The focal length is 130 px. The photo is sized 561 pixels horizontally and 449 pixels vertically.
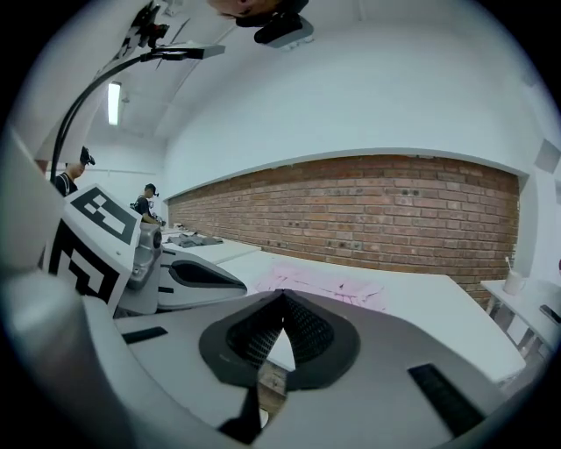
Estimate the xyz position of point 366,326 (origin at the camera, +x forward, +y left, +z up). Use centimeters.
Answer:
(5.2, -4.4, -5.3)

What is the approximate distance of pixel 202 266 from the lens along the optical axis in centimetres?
14.4

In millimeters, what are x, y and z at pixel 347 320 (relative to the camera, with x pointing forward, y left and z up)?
(60, -36, -53)

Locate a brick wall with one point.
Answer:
(367, 205)

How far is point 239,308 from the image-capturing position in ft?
0.253

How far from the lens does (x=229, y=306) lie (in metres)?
0.077

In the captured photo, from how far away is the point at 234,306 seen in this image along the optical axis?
7.9 cm

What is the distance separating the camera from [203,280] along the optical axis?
0.141m

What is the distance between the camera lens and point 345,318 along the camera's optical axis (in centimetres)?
6.2

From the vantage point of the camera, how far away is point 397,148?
1.010 feet

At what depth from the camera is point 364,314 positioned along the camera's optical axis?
0.063 m
